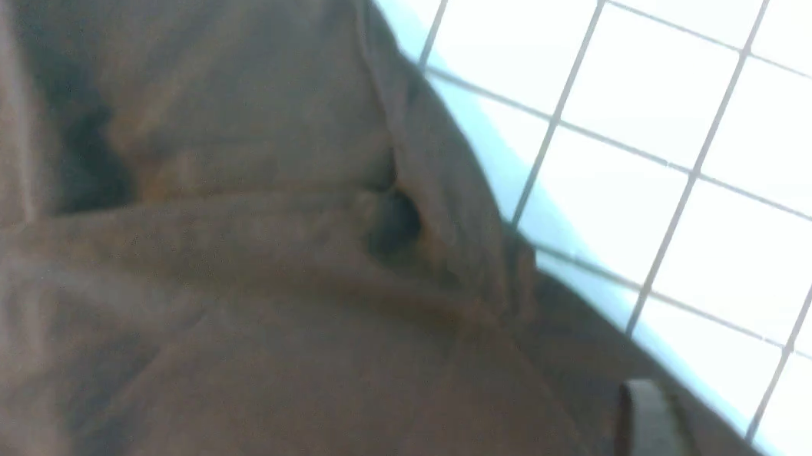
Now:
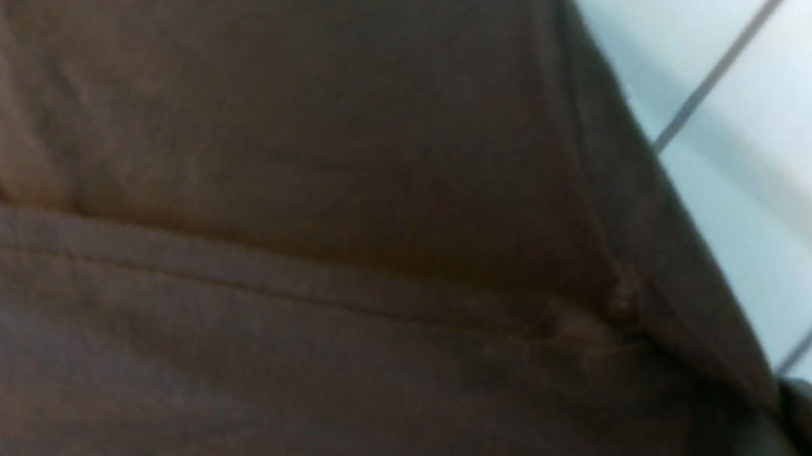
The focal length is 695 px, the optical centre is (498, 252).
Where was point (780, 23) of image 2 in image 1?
out of view
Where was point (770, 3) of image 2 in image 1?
out of view
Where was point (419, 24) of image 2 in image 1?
out of view
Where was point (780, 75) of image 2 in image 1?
out of view
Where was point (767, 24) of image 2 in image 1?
out of view
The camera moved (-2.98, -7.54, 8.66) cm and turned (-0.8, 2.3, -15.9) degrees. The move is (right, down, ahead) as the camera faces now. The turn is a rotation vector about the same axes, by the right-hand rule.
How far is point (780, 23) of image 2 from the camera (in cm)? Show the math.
Match in image 1: out of view, so can't triangulate
Depth by eye: about 13.0 cm
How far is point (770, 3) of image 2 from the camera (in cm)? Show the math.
Match in image 1: out of view, so can't triangulate
Depth by eye: about 13.0 cm
